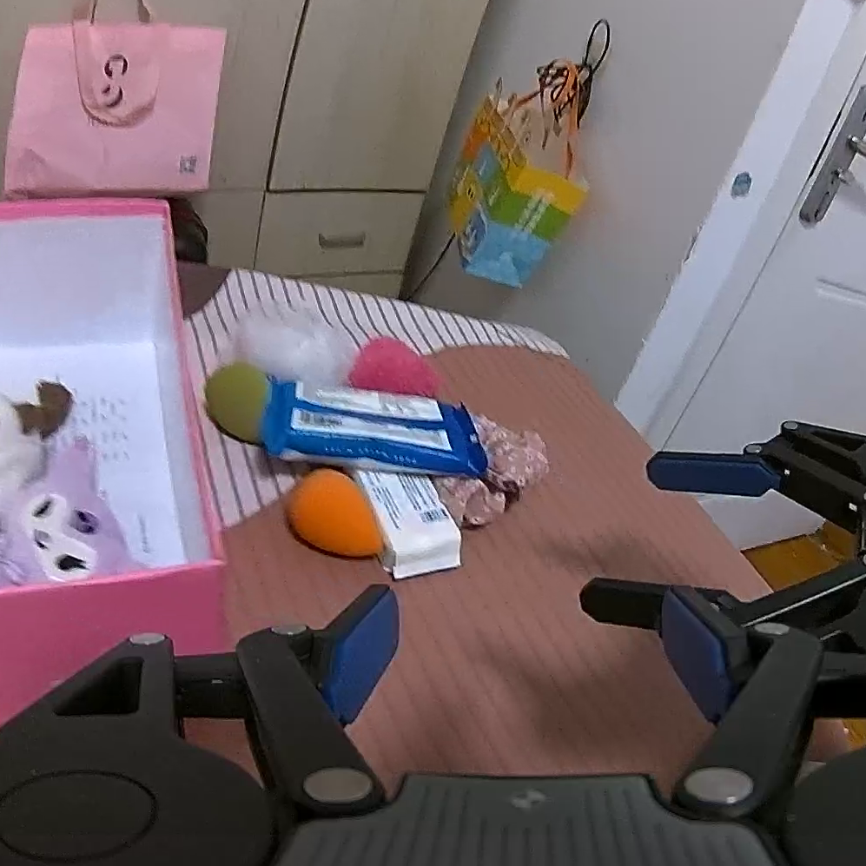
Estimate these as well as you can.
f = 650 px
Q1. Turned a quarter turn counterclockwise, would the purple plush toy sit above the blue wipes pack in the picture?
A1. no

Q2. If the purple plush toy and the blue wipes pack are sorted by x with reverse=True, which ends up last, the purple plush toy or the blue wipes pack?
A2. the purple plush toy

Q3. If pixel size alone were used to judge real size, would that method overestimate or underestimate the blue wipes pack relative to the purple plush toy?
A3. underestimate

